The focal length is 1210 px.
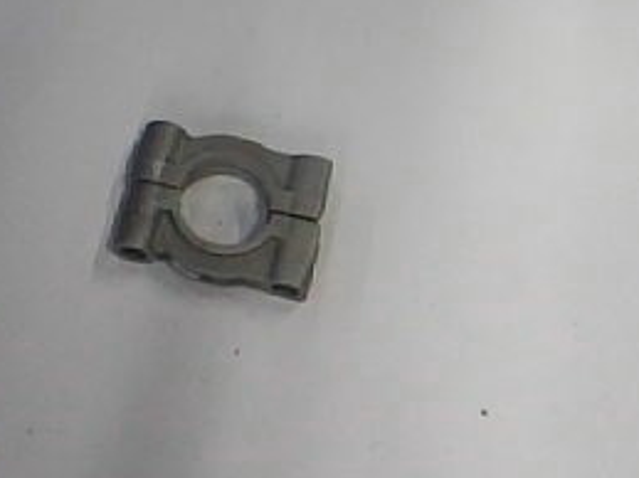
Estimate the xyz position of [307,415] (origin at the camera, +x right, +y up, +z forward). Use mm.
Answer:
(-3, -44, 318)

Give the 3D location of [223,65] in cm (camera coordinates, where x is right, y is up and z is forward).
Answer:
(-2.9, 5.1, 35.4)

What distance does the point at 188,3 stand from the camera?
14.22 inches

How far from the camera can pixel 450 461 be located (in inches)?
12.50

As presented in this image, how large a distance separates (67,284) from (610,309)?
0.146m

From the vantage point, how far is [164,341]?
1.053 feet

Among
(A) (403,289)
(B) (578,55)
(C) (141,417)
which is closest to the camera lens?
(C) (141,417)

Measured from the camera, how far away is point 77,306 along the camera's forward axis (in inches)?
12.66

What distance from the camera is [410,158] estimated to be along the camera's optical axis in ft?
1.145

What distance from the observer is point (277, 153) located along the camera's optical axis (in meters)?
0.335

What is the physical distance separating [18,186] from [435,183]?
116 mm

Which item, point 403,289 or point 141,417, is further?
point 403,289

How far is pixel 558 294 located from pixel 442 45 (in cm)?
8.3

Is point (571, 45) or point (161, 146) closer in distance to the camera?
point (161, 146)

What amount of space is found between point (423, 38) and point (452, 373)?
10.3 centimetres

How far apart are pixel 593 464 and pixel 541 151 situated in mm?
88

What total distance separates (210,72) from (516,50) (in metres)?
0.094

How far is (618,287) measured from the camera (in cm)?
34.1

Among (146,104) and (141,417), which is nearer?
(141,417)

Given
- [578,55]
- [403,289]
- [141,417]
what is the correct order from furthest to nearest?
1. [578,55]
2. [403,289]
3. [141,417]

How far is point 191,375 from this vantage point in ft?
1.045

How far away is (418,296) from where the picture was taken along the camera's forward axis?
13.13 inches

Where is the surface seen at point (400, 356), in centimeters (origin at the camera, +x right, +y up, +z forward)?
(2.1, -3.0, 32.7)
